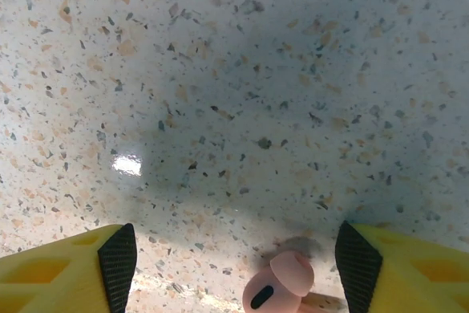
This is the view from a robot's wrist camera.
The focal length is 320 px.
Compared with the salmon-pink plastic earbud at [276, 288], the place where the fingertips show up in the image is higher.
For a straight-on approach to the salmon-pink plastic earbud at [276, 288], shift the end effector 1.2 centimetres right and 1.1 centimetres down.
